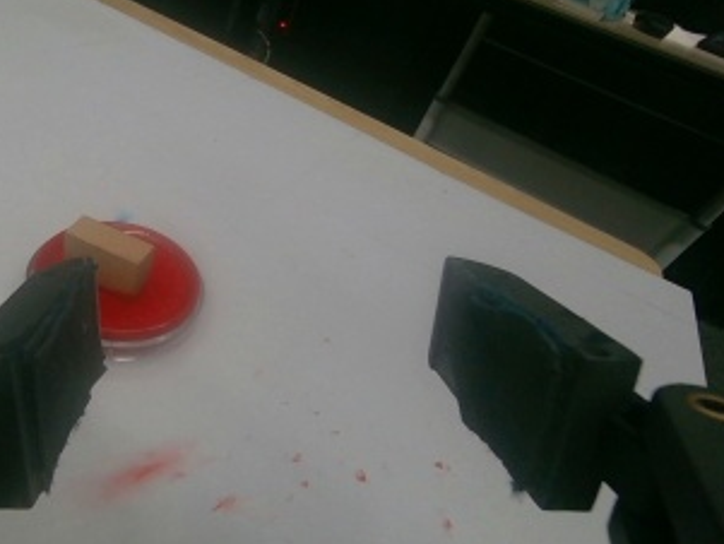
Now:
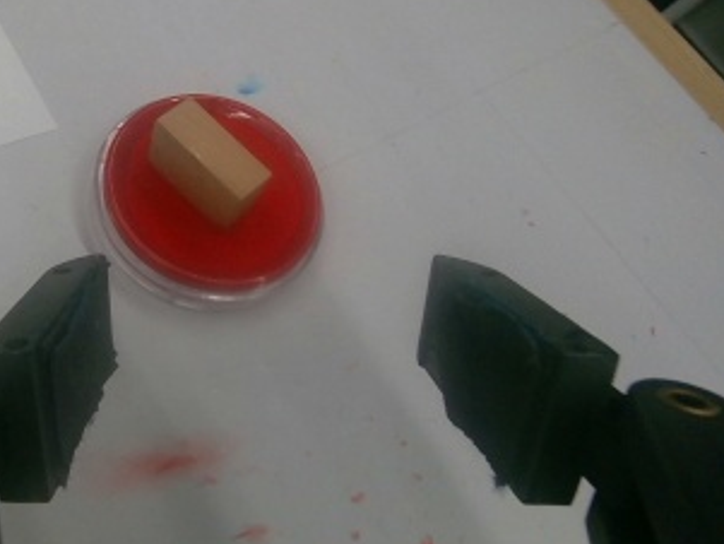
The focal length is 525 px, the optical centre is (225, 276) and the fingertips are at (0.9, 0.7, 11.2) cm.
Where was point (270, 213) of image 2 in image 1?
[162, 283]
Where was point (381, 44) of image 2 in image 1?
[205, 172]
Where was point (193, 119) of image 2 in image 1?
[90, 223]
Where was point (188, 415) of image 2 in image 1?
[147, 433]
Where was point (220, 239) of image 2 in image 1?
[132, 304]
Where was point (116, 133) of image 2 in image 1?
[34, 256]
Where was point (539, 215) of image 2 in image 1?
[355, 249]
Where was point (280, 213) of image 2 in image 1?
[170, 281]
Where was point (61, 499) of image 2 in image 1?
[45, 507]
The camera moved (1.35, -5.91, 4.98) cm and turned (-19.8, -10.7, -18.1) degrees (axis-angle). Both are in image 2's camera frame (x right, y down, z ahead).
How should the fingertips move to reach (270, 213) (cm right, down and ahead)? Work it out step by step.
Same point in image 1: (162, 283)
Lens distortion: small
With the camera's turn undone = (162, 283) rotated by (19.8, 10.7, 18.1) degrees = (290, 92)
Disparity in y = 92 - 213 = -121 px
Pixels from centre = 92 - 276 = -184 px
Depth = (focal length * move down - pixels from centre * move ahead) / disparity = (525 * (-5.91) - (-184) * 4.98) / (-121) = (-3102.75 - (-916.32)) / (-121) = -2186.43 / (-121) = 18.1 cm
Right of the camera = (x - centre x) * depth / focal length = (270 - 225) * 18.1 / 525 = 1.6 cm
Down from the camera = (y - centre y) * depth / focal length = (213 - 276) * 18.1 / 525 = -2.2 cm
From the fingertips = (right, down, depth) - fingertips = (1.6, -2.2, 18.1) - (0.9, 0.7, 11.2) = (0.7, -2.9, 6.9) cm
If I closed now, would that point be between the fingertips? no
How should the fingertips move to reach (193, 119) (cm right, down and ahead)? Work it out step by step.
Same point in image 1: (90, 223)
Lens distortion: small
With the camera's turn undone = (90, 223) rotated by (19.8, 10.7, 18.1) degrees = (236, 3)
Disparity in y = 3 - 119 = -116 px
Pixels from centre = 3 - 276 = -273 px
Depth = (focal length * move down - pixels from centre * move ahead) / disparity = (525 * (-5.91) - (-273) * 4.98) / (-116) = (-3102.75 - (-1359.54)) / (-116) = -1743.21 / (-116) = 15.0 cm
Right of the camera = (x - centre x) * depth / focal length = (193 - 225) * 15.0 / 525 = -0.9 cm
Down from the camera = (y - centre y) * depth / focal length = (119 - 276) * 15.0 / 525 = -4.5 cm
From the fingertips = (right, down, depth) - fingertips = (-0.9, -4.5, 15.0) - (0.9, 0.7, 11.2) = (-1.8, -5.2, 3.8) cm
If I closed now, would that point be between the fingertips? no
